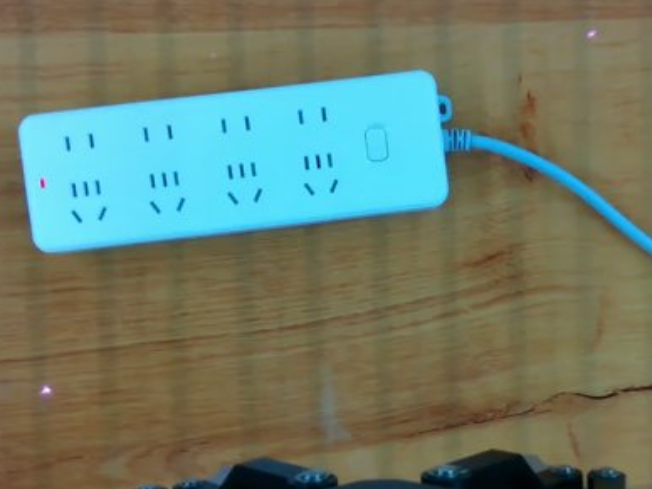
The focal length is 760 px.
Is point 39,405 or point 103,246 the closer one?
point 103,246

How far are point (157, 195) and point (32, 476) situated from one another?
179mm

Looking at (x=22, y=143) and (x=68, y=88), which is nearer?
(x=22, y=143)

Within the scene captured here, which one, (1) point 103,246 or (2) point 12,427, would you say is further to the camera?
(2) point 12,427

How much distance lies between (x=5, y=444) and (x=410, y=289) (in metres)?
0.249

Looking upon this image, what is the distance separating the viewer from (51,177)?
42.3 centimetres

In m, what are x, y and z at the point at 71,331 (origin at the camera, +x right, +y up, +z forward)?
(-0.146, -0.051, 0.450)

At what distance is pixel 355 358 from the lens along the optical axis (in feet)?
1.446

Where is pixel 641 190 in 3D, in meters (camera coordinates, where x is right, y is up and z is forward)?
(0.184, 0.032, 0.434)

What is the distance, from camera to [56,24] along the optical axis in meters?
0.454

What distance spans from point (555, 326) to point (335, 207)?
14.7 centimetres

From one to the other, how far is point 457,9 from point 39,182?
0.253 m

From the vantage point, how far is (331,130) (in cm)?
41.7

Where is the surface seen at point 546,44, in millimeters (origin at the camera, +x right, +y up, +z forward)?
(129, 117, 438)

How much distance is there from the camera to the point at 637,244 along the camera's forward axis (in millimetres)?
430

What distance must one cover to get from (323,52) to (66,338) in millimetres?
222

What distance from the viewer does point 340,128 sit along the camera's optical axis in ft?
1.368

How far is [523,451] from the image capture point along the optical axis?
0.434 m

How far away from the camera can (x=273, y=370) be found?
0.443m

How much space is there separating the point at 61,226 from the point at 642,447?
1.153ft

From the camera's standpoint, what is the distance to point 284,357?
0.443m
